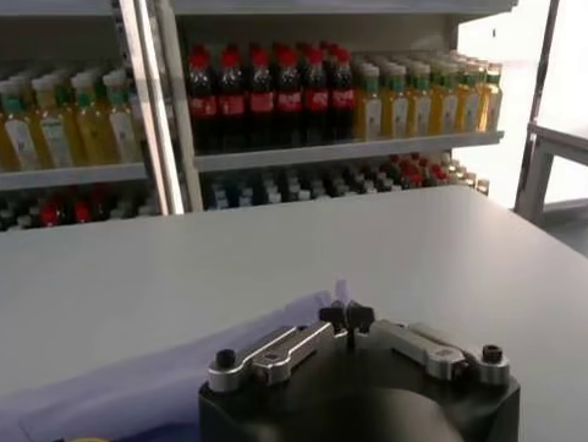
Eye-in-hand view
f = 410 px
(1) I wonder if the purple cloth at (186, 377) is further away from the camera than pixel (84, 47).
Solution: No
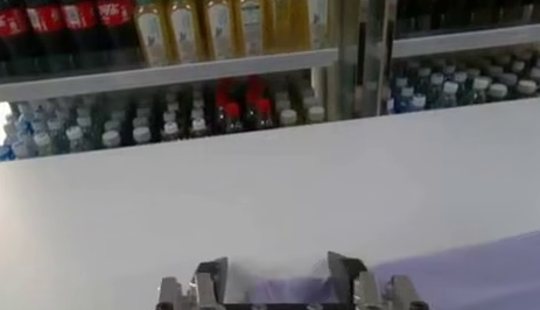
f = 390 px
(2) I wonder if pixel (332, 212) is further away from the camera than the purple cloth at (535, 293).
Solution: Yes
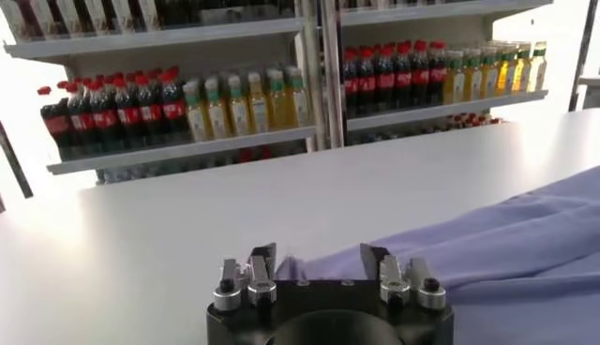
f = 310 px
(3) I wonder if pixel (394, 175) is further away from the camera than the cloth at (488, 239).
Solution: Yes
